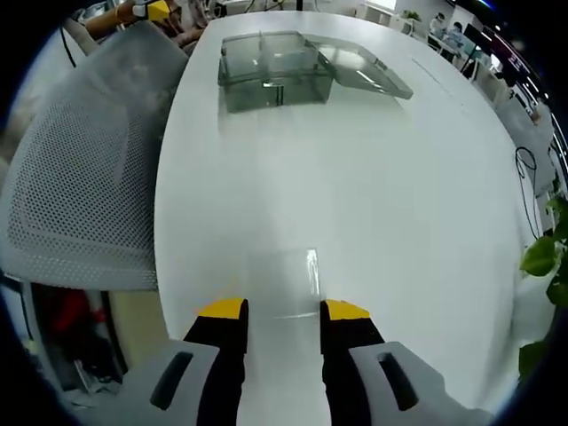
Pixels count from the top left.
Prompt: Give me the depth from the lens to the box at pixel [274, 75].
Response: Roughly 0.132 m

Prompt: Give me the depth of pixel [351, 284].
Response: Roughly 0.124 m

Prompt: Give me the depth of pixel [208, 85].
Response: Roughly 0.195 m

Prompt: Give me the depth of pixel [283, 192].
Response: Roughly 0.145 m

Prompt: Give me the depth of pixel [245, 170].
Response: Roughly 0.151 m

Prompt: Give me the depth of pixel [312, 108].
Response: Roughly 0.177 m

